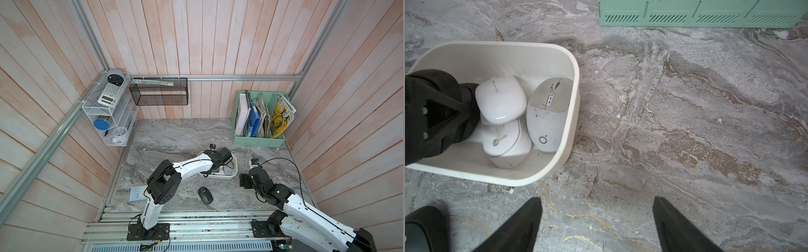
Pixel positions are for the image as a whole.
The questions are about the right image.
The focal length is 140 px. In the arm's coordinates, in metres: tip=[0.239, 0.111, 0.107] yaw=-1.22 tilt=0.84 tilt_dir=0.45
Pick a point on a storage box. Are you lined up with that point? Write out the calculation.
Storage box: at (576, 97)
Going straight down, the gripper lands at: (607, 193)
Offset right in the picture ≈ -0.031 m
Offset up in the picture ≈ 0.099 m
Picture right, in the arm's axes = (cos(yaw), sin(yaw)) = (cos(-1.22), sin(-1.22)) = (0.344, -0.939)
Picture up, in the arm's axes = (-sin(yaw), cos(yaw)) = (0.939, 0.344)
Move = offset right × picture right + offset up × picture up = -0.031 × (0.344, -0.939) + 0.099 × (0.939, 0.344) = (0.082, 0.063) m
Goal = tip + move = (0.239, 0.111) + (0.082, 0.063) = (0.321, 0.174) m
Length of the move = √(0.082² + 0.063²) = 0.103 m
Lined up (within 0.02 m)? 0.103 ≥ 0.02, so no
